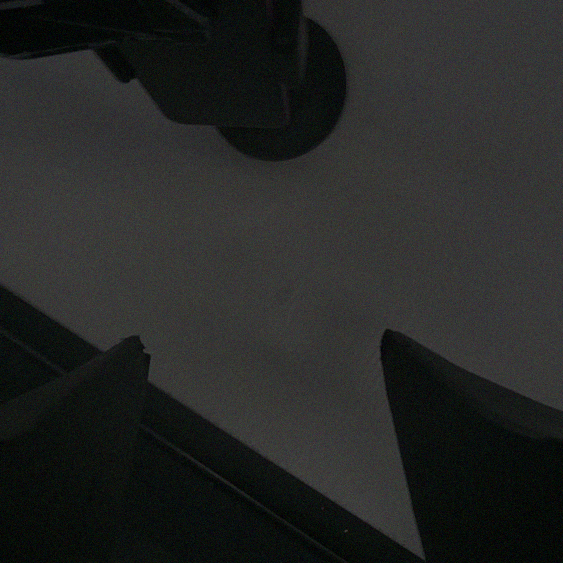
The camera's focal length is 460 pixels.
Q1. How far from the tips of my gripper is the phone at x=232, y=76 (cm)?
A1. 13.1

